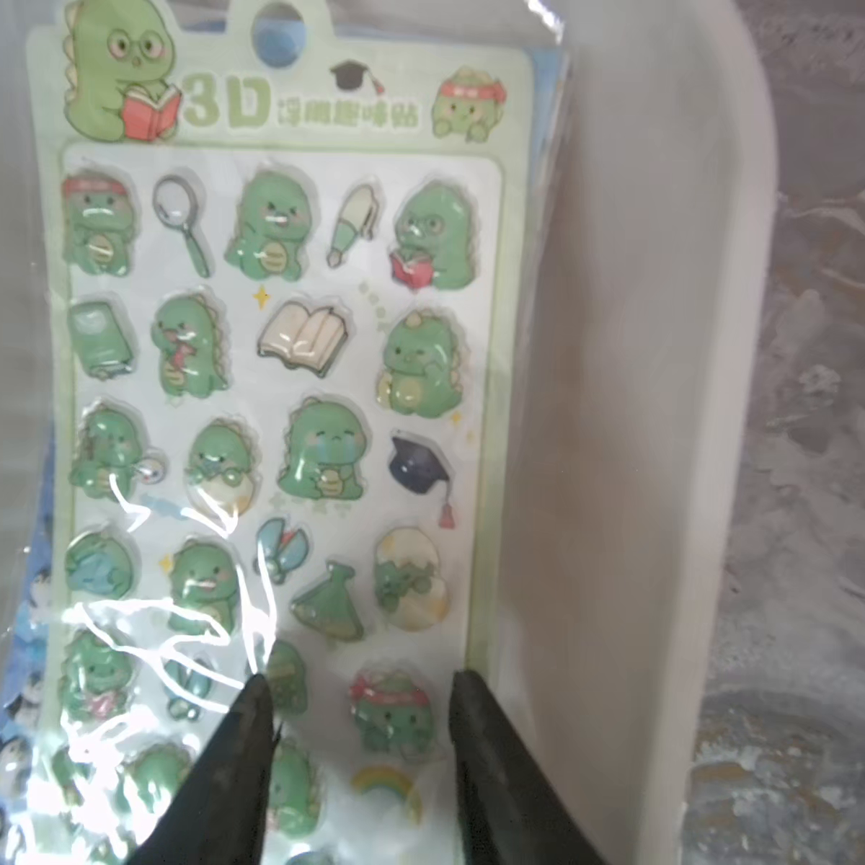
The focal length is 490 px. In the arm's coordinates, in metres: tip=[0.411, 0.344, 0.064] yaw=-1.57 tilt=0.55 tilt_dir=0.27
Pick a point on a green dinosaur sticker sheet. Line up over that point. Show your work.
Green dinosaur sticker sheet: at (287, 218)
Spot straight below the gripper: (382, 682)
Offset right in the image ≈ -0.015 m
Offset up in the image ≈ 0.087 m
Image right, in the arm's axes = (cos(yaw), sin(yaw)) = (cos(-1.57), sin(-1.57)) = (0.001, -1.000)
Image up, in the arm's axes = (-sin(yaw), cos(yaw)) = (1.000, 0.001)
Move = offset right × image right + offset up × image up = -0.015 × (0.001, -1.000) + 0.087 × (1.000, 0.001) = (0.087, 0.015) m
Goal = tip + move = (0.411, 0.344) + (0.087, 0.015) = (0.498, 0.359) m
Length of the move = √(0.087² + 0.015²) = 0.088 m
Already lined up (within 0.02 m)? 0.088 ≥ 0.02, so no
